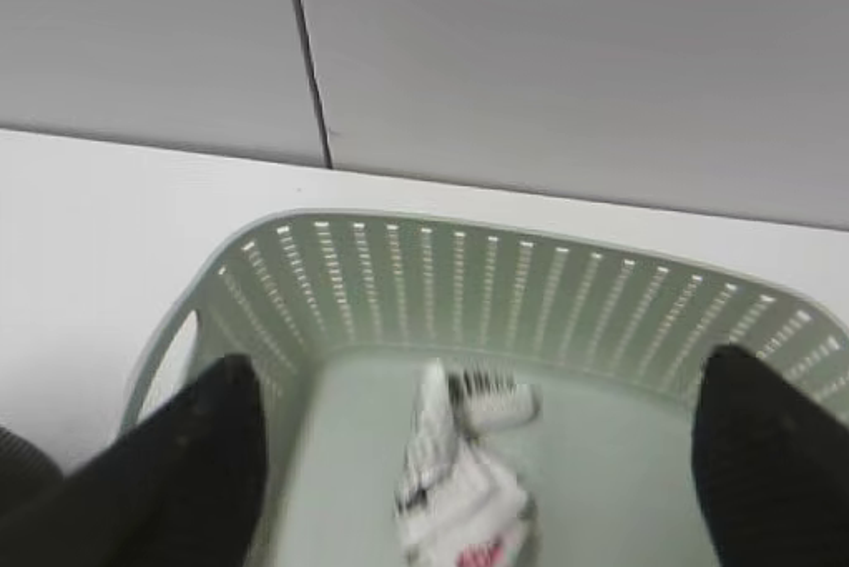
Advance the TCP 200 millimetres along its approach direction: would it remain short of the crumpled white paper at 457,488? no
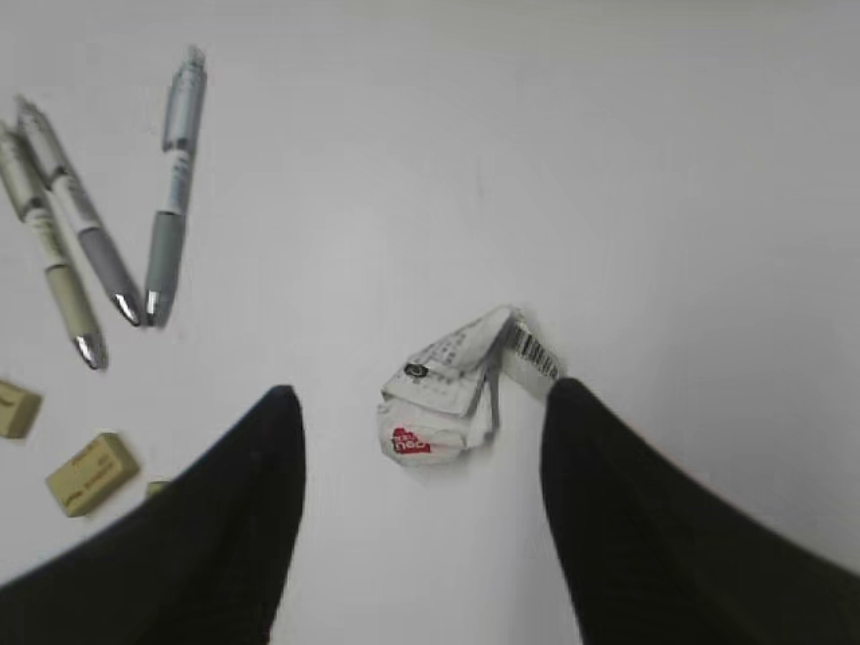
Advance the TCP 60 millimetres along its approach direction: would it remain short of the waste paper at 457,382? yes
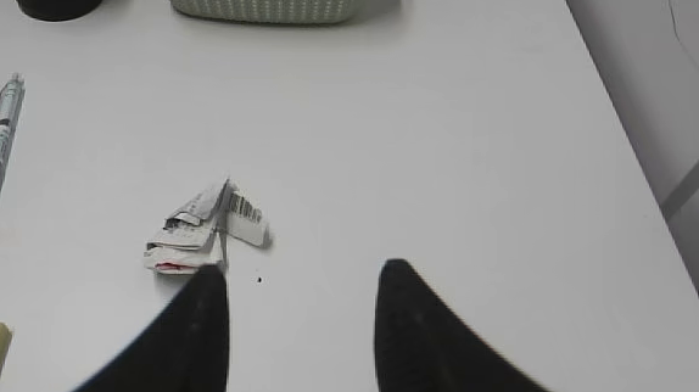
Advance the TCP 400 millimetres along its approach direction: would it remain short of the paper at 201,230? no
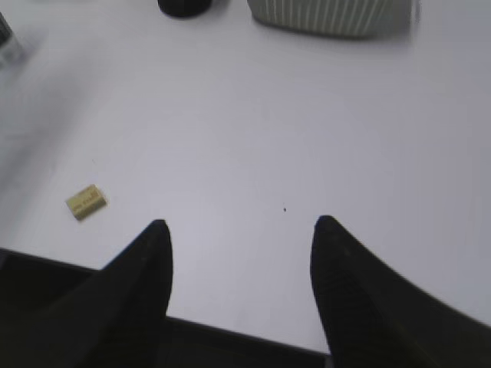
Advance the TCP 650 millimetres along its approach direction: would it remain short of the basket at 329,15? no
